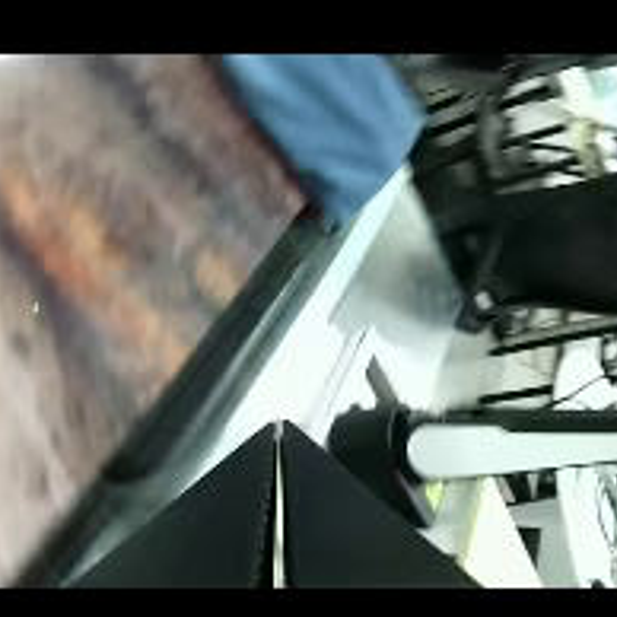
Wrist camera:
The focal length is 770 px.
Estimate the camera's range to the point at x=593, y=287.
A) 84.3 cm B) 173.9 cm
B) 173.9 cm
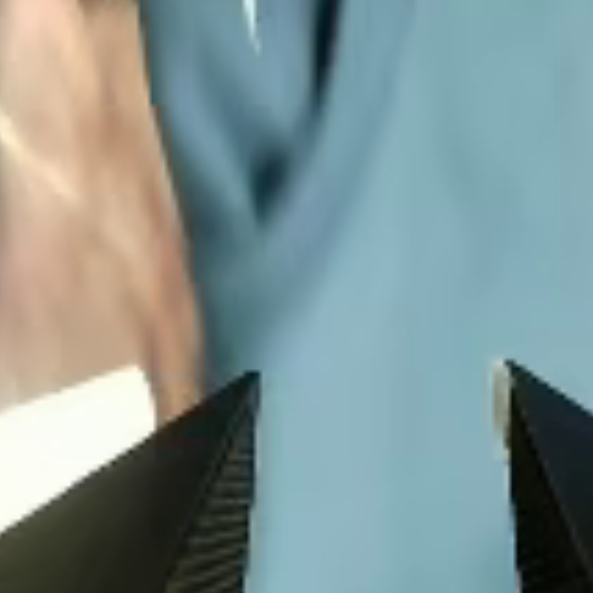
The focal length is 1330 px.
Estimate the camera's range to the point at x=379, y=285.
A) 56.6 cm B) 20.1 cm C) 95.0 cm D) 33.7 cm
D) 33.7 cm
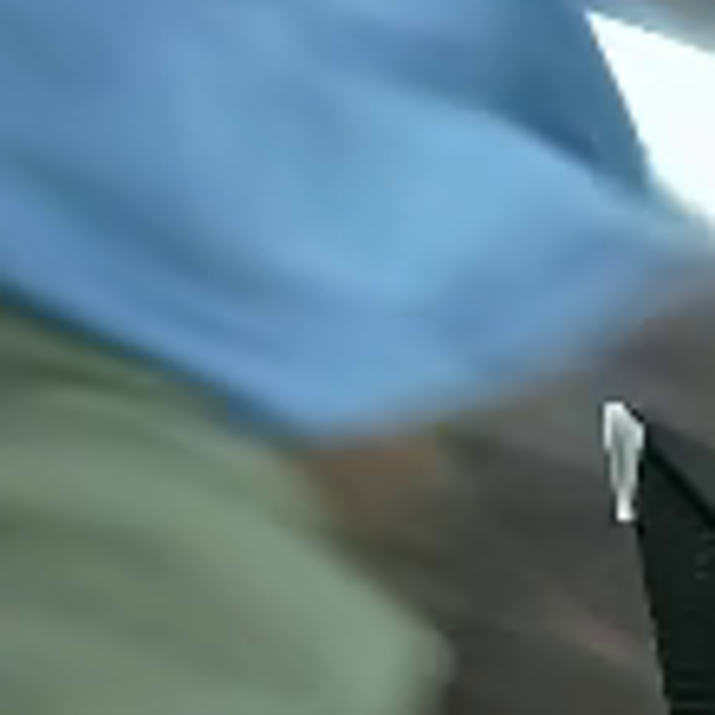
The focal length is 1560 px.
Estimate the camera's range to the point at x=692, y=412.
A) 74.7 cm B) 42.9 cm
B) 42.9 cm
